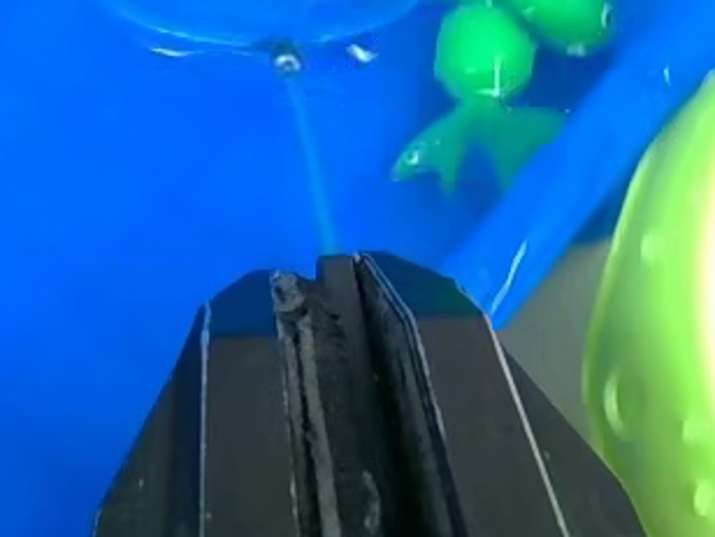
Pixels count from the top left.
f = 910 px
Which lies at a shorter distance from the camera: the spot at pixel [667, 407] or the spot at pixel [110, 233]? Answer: The spot at pixel [667, 407]
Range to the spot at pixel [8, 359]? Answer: 7.0 in
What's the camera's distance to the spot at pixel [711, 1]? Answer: 5.2 in
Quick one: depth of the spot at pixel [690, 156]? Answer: 4.2 in
